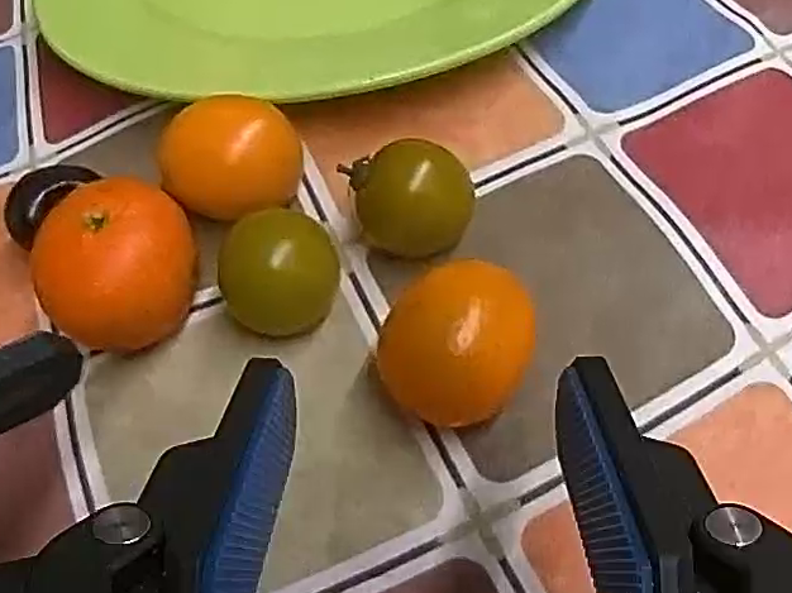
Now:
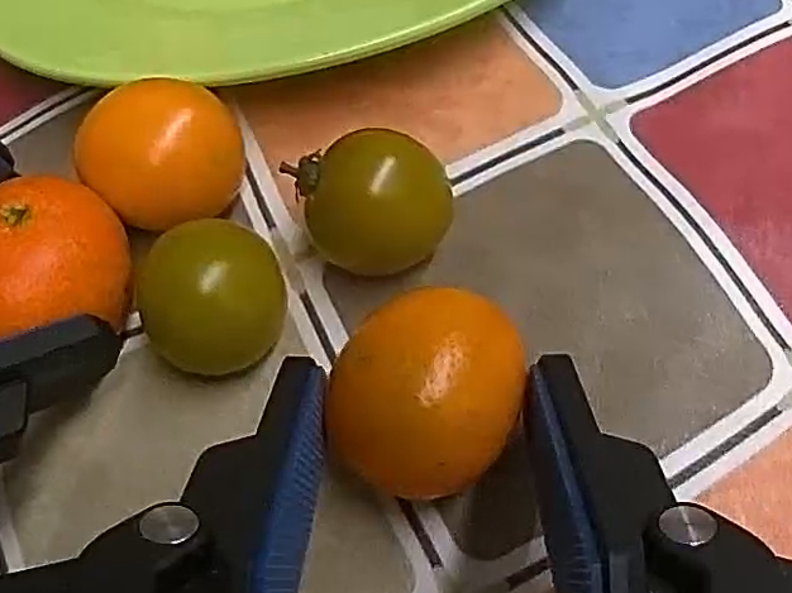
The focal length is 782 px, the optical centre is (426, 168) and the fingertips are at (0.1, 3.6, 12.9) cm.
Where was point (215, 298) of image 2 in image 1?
[283, 270]
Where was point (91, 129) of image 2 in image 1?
[175, 134]
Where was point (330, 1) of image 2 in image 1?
[369, 35]
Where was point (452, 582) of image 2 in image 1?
[473, 499]
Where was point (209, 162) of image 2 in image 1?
[276, 163]
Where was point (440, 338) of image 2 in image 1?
[468, 298]
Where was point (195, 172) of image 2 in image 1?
[266, 170]
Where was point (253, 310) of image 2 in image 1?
[317, 279]
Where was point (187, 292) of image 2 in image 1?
[261, 267]
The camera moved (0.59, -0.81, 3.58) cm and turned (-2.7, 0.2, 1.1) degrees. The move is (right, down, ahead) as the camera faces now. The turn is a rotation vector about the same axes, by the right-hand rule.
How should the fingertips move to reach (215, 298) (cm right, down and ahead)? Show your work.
In image 1: (283, 270)
Lens distortion: too large to triangulate
Estimated depth ~ 13.2 cm
Right of the camera ~ -3.7 cm
Down from the camera ~ 2.3 cm
From the fingertips = (right, down, depth) - fingertips = (-3.7, 2.3, 13.2) - (0.1, 3.6, 12.9) = (-3.8, -1.3, 0.3) cm
Would closing now pinch that exact spot? maybe
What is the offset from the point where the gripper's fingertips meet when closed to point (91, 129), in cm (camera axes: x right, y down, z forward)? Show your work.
In image 1: (175, 134)
Lens distortion: too large to triangulate
Estimated depth ~ 15.3 cm
Right of the camera ~ -7.0 cm
Down from the camera ~ -0.8 cm
From the fingertips = (right, down, depth) - fingertips = (-7.0, -0.8, 15.3) - (0.1, 3.6, 12.9) = (-7.1, -4.4, 2.4) cm
Would closing now pinch that exact spot? no
